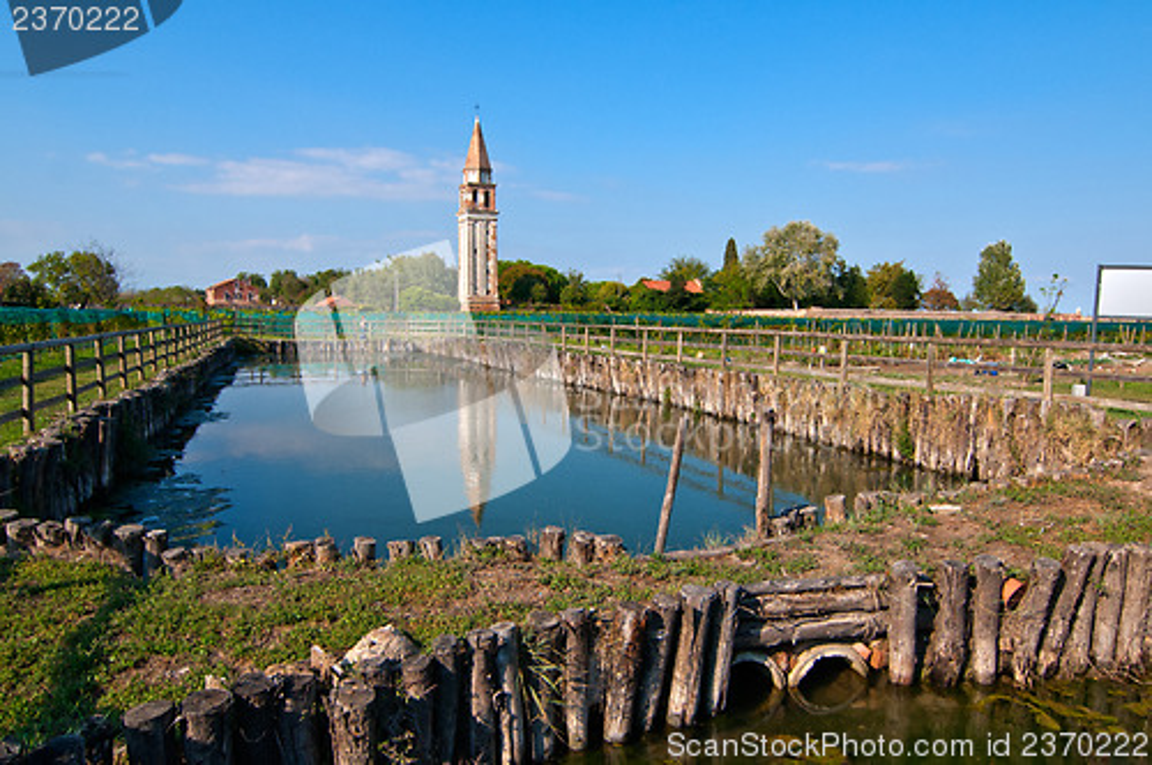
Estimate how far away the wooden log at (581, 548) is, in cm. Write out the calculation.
Opposite edges: (581, 530), (581, 566)
Real size ≈ 29.3 cm
Apparent size = 566 - 530 = 36 px
Focal length ≈ 720 px
Distance = focal length × real size / apparent size = 720 × 29.3 / 36 = 586.0 cm
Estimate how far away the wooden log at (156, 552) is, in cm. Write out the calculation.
Opposite edges: (152, 529), (151, 576)
Real size ≈ 36.7 cm
Apparent size = √((152 - 151)² + (576 - 529)²) = 47 px
Distance = focal length × real size / apparent size = 720 × 36.7 / 47 = 562.2 cm
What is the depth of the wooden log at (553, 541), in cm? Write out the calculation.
Opposite edges: (552, 525), (552, 560)
Real size ≈ 29.2 cm
Apparent size = 560 - 525 = 35 px
Distance = focal length × real size / apparent size = 720 × 29.2 / 35 = 600.7 cm
